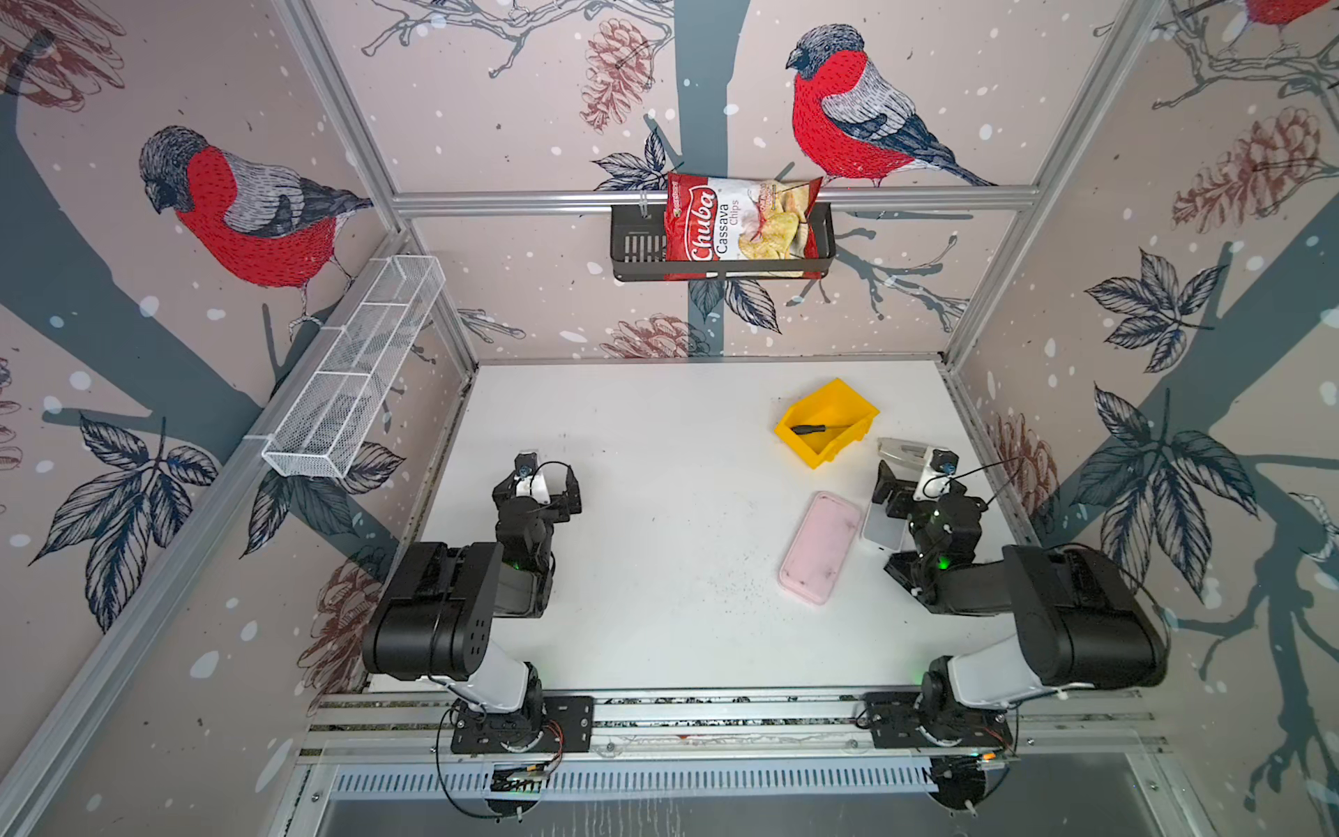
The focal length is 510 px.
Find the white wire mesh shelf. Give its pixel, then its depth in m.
(322, 435), 0.708 m
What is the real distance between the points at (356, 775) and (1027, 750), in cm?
95.6
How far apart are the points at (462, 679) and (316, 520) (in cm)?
47.7
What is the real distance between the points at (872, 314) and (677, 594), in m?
0.776
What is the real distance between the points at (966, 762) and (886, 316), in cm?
86.0
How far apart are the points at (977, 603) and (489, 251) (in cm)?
104.3
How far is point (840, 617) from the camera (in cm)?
85.8
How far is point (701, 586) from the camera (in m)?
0.887
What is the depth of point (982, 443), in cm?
113.5
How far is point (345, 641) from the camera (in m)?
0.837
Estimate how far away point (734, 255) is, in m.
0.895
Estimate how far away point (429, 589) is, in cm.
52.7
